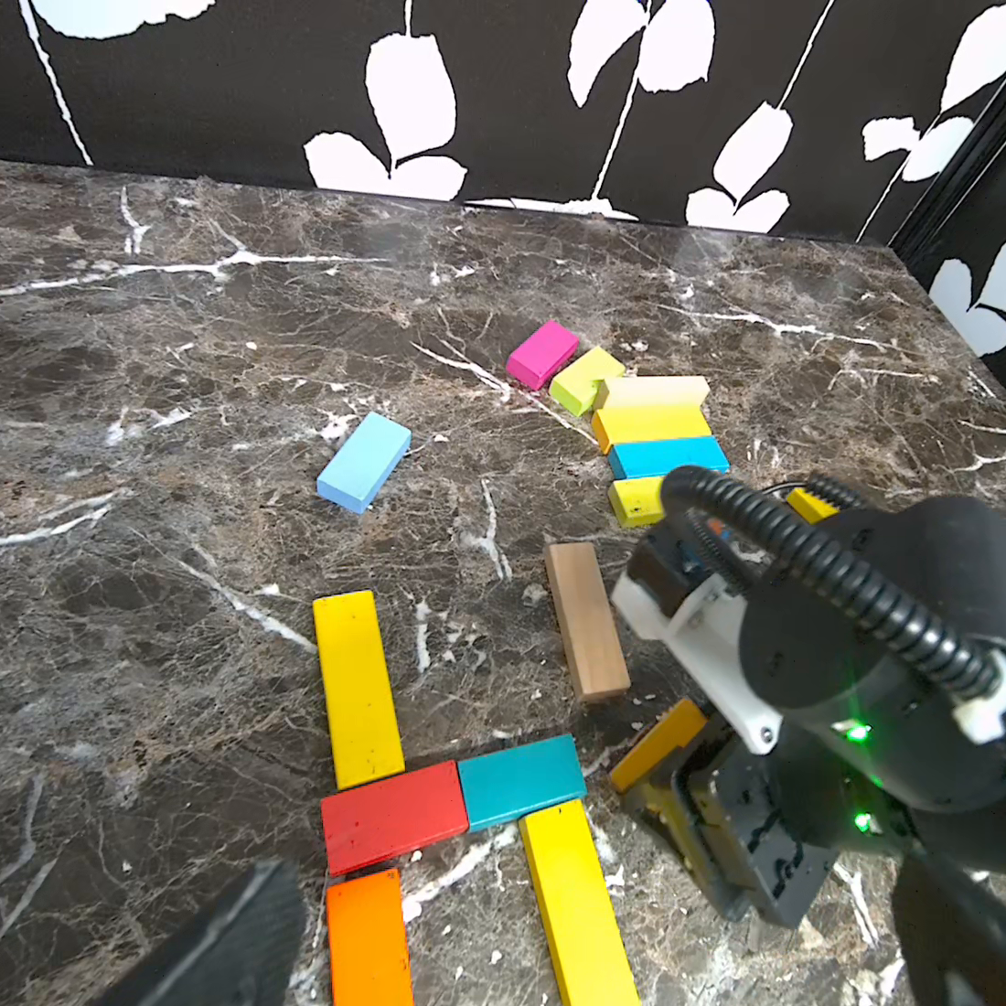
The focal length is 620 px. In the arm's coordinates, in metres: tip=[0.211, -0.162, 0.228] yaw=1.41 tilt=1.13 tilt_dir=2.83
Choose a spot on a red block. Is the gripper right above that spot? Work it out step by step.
Red block: at (392, 817)
Where the gripper would land: (435, 969)
Offset right in the image ~ -0.028 m
Offset up in the image ~ 0.052 m
Image right, in the arm's axes = (cos(yaw), sin(yaw)) = (cos(1.41), sin(1.41)) = (0.160, 0.987)
Image up, in the arm's axes = (-sin(yaw), cos(yaw)) = (-0.987, 0.160)
Move = offset right * image right + offset up * image up = -0.028 * (0.160, 0.987) + 0.052 * (-0.987, 0.160) = (-0.056, -0.019) m
Goal = tip + move = (0.211, -0.162) + (-0.056, -0.019) = (0.155, -0.181) m
Length of the move = sqrt((-0.056)**2 + (-0.019)**2) = 0.059 m
Lined up (within 0.02 m)? 0.059 >= 0.02, so no
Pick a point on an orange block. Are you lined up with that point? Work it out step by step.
Orange block: at (374, 979)
Where the gripper would land: (435, 969)
Offset right in the image ~ -0.025 m
Offset up in the image ~ -0.004 m
Image right, in the arm's axes = (cos(yaw), sin(yaw)) = (cos(1.41), sin(1.41)) = (0.160, 0.987)
Image up, in the arm's axes = (-sin(yaw), cos(yaw)) = (-0.987, 0.160)
Move = offset right * image right + offset up * image up = -0.025 * (0.160, 0.987) + (-0.004) * (-0.987, 0.160) = (0.000, -0.025) m
Goal = tip + move = (0.211, -0.162) + (0.000, -0.025) = (0.211, -0.187) m
Length of the move = sqrt(0.000**2 + (-0.025)**2) = 0.025 m
Lined up (within 0.02 m)? 0.025 >= 0.02, so no
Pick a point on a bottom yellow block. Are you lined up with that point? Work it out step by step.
Bottom yellow block: at (581, 926)
Where the gripper would land: (435, 969)
Offset right in the image ~ 0.061 m
Offset up in the image ~ 0.015 m
Image right, in the arm's axes = (cos(yaw), sin(yaw)) = (cos(1.41), sin(1.41)) = (0.160, 0.987)
Image up, in the arm's axes = (-sin(yaw), cos(yaw)) = (-0.987, 0.160)
Move = offset right * image right + offset up * image up = 0.061 * (0.160, 0.987) + 0.015 * (-0.987, 0.160) = (-0.005, 0.063) m
Goal = tip + move = (0.211, -0.162) + (-0.005, 0.063) = (0.206, -0.099) m
Length of the move = sqrt((-0.005)**2 + 0.063**2) = 0.063 m
Lined up (within 0.02 m)? 0.063 >= 0.02, so no
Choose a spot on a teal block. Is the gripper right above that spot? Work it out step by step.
Teal block: at (520, 782)
Where the gripper would land: (435, 969)
Offset right in the image ~ 0.029 m
Offset up in the image ~ 0.071 m
Image right, in the arm's axes = (cos(yaw), sin(yaw)) = (cos(1.41), sin(1.41)) = (0.160, 0.987)
Image up, in the arm's axes = (-sin(yaw), cos(yaw)) = (-0.987, 0.160)
Move = offset right * image right + offset up * image up = 0.029 * (0.160, 0.987) + 0.071 * (-0.987, 0.160) = (-0.065, 0.040) m
Goal = tip + move = (0.211, -0.162) + (-0.065, 0.040) = (0.146, -0.122) m
Length of the move = sqrt((-0.065)**2 + 0.040**2) = 0.076 m
Lined up (within 0.02 m)? 0.076 >= 0.02, so no
